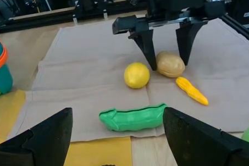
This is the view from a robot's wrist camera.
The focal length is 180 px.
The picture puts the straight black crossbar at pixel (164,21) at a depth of 30.5 cm.
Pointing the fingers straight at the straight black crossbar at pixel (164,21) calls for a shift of 10.0 cm to the right and 5.7 cm up.
